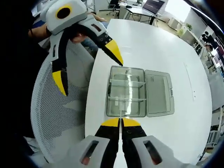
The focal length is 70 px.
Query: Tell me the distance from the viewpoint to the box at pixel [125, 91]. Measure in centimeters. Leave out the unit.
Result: 26.1
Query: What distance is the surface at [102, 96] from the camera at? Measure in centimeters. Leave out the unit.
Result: 25.6
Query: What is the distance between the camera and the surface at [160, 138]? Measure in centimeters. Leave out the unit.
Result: 18.6
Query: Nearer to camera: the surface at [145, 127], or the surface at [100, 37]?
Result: surface at [100, 37]
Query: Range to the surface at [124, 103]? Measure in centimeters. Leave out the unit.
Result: 24.6
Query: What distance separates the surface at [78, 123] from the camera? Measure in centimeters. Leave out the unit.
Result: 23.4
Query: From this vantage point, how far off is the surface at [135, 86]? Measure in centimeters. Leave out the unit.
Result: 26.2
